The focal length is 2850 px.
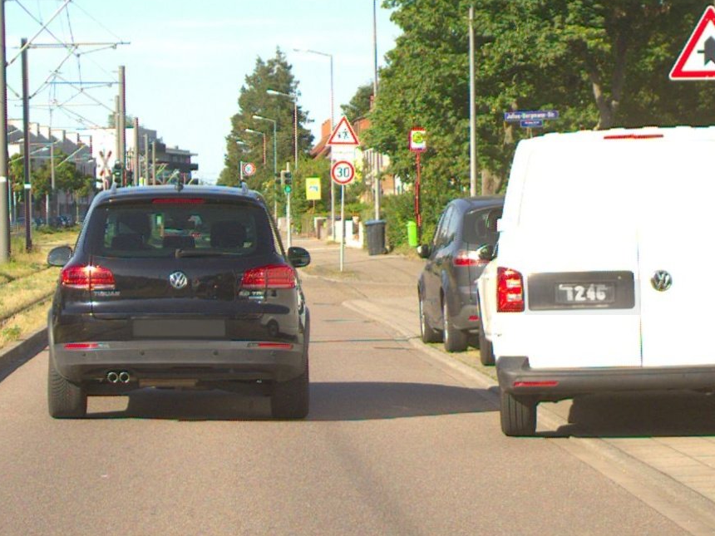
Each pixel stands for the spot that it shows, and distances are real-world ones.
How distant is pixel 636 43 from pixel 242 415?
42.6 m

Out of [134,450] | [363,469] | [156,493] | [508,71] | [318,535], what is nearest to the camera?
[318,535]

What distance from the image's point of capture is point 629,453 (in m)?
17.3

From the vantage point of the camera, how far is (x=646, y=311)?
695 inches

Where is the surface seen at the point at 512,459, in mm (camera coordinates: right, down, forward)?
(904, 1116, 16725)

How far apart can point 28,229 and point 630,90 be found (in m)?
16.1

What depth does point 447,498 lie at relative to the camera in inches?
576

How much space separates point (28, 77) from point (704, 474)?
59.1m

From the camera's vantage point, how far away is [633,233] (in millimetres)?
17671

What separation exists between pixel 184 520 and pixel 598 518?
196 cm

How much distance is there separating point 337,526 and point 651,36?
52481mm

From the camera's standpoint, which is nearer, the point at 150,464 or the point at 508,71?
the point at 150,464

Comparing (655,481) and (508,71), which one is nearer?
(655,481)

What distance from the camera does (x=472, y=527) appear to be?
43.8 feet

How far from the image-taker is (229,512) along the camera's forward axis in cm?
1395

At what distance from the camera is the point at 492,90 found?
2720 inches

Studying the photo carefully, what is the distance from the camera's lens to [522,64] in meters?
66.8

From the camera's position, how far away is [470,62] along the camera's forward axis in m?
67.1

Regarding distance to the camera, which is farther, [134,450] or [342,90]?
[342,90]

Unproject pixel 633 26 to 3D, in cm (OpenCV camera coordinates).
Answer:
(617, -537, 6407)

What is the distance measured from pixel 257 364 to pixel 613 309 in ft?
8.75

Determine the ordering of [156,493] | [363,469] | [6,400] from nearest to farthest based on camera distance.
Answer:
[156,493] → [363,469] → [6,400]

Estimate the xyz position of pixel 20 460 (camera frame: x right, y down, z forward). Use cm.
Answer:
(-197, 112, 1661)
